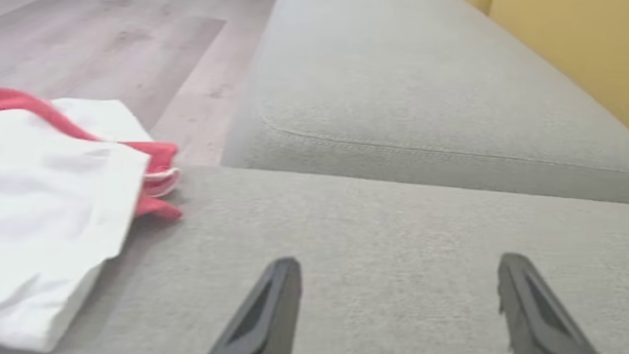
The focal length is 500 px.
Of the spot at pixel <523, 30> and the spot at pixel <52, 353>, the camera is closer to the spot at pixel <52, 353>.
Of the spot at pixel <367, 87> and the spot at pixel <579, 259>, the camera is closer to the spot at pixel <579, 259>.
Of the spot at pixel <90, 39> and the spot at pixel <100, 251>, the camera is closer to the spot at pixel <100, 251>.
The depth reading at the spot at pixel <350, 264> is 281 millimetres.
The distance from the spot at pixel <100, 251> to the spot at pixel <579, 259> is 278 millimetres.
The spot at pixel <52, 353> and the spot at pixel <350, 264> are 145 millimetres apart.
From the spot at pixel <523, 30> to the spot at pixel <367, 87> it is 773 millimetres.
